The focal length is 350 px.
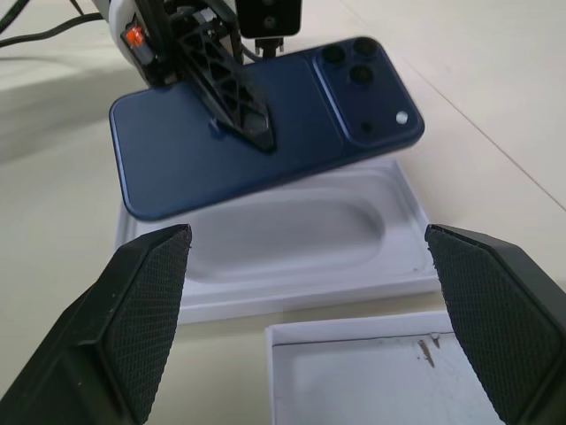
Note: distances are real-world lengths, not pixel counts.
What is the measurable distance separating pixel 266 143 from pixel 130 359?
12.2 cm

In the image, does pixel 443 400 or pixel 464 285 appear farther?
pixel 443 400

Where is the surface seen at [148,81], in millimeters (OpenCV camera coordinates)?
(-69, -69, 184)

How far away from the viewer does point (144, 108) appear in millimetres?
181

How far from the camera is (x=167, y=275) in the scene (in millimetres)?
82

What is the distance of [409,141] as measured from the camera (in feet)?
0.571

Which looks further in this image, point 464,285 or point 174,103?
point 174,103

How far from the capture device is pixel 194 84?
17.6 cm

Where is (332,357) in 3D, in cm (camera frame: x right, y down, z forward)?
(2.6, 6.9, 16.6)

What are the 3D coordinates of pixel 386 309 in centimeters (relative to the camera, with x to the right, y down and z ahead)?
(5.7, 5.1, 18.3)

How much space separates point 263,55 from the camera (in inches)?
9.37

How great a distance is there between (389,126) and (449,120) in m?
0.144

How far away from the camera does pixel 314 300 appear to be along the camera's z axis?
18.3 cm

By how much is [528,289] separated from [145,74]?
0.184 m

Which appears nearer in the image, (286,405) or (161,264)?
(161,264)

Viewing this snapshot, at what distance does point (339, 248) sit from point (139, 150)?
0.397ft

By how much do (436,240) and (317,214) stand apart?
12.5 cm

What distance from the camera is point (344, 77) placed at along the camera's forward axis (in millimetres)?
180

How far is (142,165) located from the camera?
0.172 m

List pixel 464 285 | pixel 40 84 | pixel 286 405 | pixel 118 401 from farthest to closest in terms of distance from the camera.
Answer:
pixel 40 84, pixel 286 405, pixel 464 285, pixel 118 401

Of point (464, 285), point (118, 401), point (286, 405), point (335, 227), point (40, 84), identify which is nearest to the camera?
point (118, 401)

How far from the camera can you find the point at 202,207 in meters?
0.170
